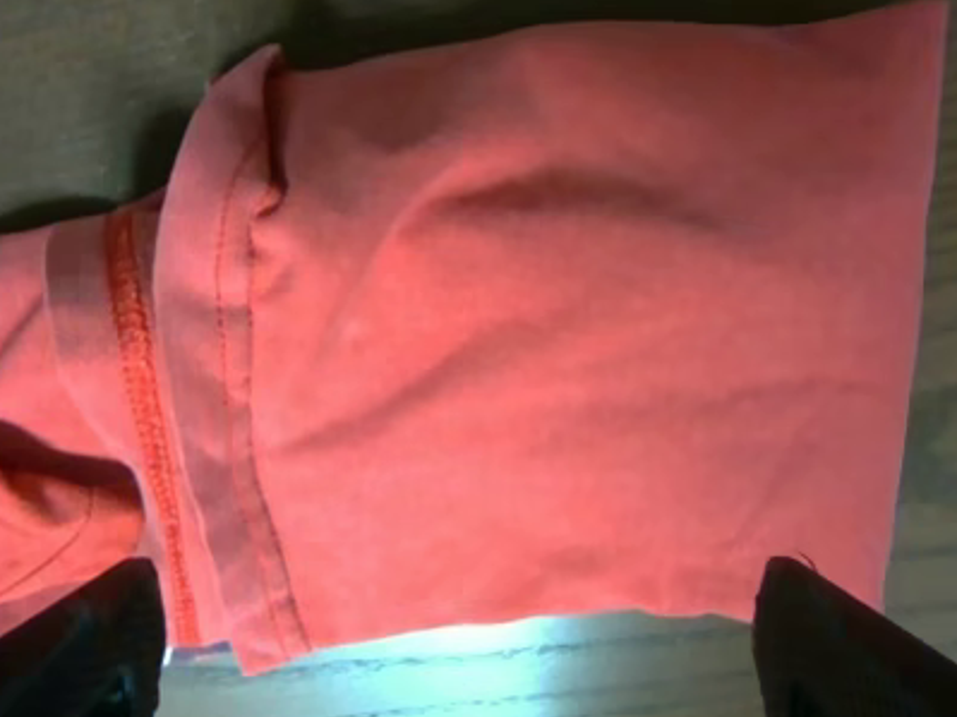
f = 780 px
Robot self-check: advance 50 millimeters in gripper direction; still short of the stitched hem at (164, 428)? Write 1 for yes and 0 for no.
1

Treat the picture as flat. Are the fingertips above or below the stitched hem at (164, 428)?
below

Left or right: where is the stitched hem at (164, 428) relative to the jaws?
left

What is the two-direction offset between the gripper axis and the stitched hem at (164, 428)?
left 70 millimeters / down 26 millimeters

